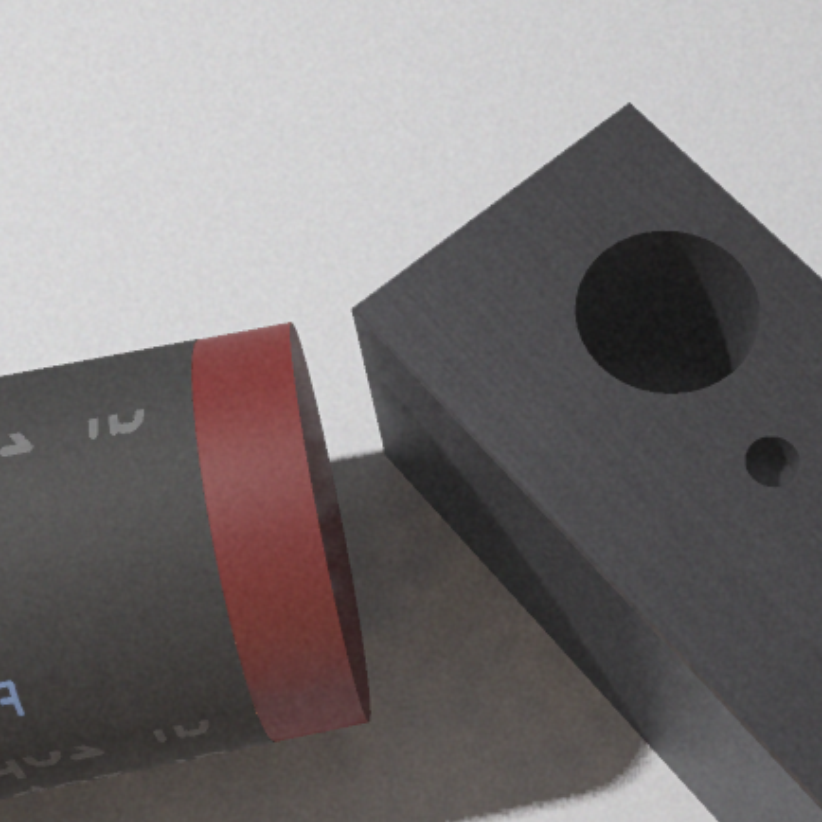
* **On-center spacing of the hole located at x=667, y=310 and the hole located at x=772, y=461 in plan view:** 2.9 cm
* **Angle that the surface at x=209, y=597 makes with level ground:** 37 degrees
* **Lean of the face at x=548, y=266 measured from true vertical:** 90 degrees
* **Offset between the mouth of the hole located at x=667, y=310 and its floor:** 3.4 cm
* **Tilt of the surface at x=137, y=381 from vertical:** 59 degrees
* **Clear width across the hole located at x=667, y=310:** 2.9 cm
